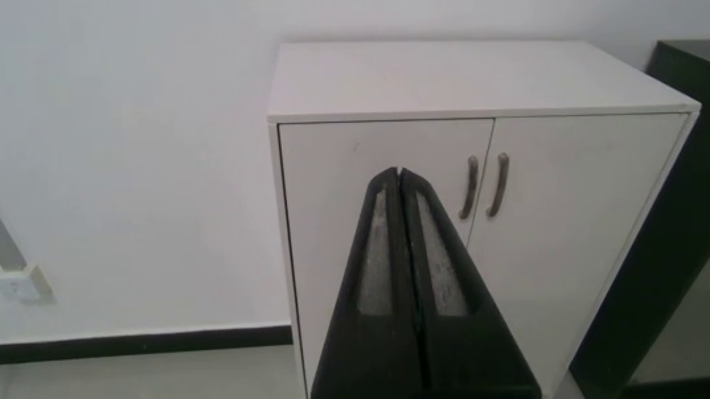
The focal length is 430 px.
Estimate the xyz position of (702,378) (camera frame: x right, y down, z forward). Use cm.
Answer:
(68.8, 35.5, 83.2)

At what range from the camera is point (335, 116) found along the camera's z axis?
43.3cm

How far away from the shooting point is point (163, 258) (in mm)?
853

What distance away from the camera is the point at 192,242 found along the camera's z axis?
837 millimetres

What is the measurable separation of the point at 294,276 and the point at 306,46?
32.1 centimetres

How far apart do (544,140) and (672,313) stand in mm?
428

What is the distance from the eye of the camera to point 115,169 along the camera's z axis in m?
0.733

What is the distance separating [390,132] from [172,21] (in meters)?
0.380

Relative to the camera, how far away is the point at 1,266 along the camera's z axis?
808mm

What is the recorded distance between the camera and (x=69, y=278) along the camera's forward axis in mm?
860

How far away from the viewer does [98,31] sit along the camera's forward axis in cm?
60.9

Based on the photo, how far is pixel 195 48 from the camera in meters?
0.634

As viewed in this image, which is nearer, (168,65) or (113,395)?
(168,65)

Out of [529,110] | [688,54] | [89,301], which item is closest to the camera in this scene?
[529,110]

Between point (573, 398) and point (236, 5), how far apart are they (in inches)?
39.83

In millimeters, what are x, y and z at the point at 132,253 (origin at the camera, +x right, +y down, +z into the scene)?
(-429, 104, 839)

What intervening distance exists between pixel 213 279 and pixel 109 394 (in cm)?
36.1

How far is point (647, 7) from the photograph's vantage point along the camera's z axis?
0.661m

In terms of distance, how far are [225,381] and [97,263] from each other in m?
0.374

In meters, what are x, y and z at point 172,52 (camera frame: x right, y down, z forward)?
(-0.266, -0.215, 0.635)

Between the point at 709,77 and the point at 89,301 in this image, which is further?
the point at 89,301

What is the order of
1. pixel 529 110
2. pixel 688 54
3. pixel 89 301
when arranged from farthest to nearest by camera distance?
pixel 89 301
pixel 688 54
pixel 529 110

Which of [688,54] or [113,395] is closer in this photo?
[688,54]
